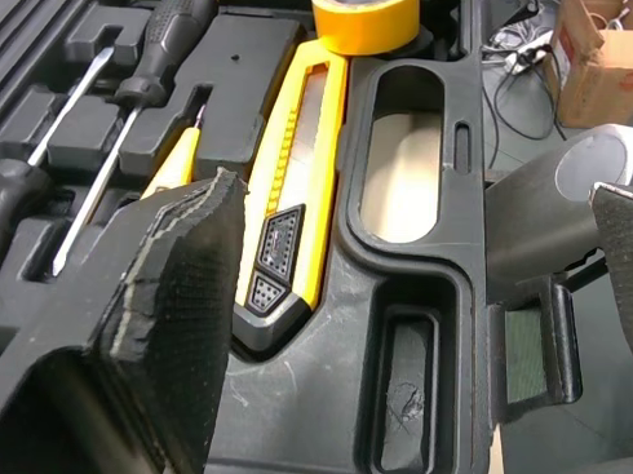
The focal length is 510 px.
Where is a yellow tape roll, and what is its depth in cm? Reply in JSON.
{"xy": [366, 27], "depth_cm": 21.1}
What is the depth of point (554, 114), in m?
1.20
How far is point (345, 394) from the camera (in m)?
0.14
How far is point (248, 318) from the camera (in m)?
0.15
